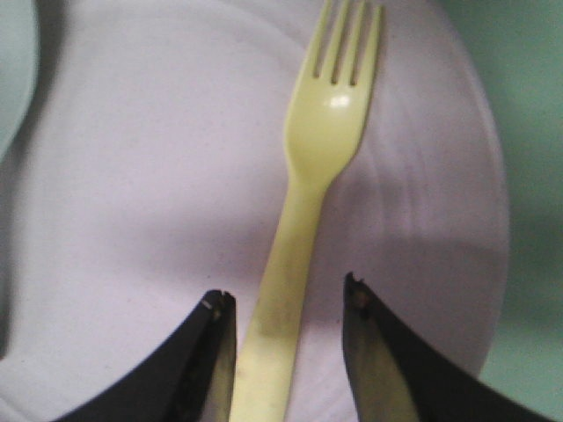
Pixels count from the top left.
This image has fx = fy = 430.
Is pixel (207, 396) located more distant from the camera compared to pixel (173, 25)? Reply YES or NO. NO
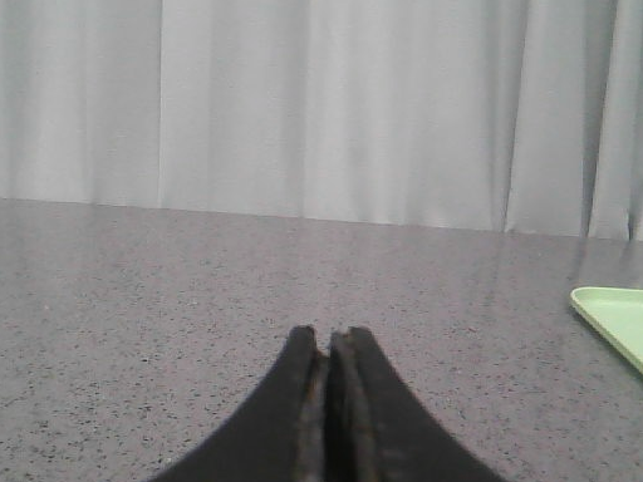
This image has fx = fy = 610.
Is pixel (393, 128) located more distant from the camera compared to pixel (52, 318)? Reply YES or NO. YES
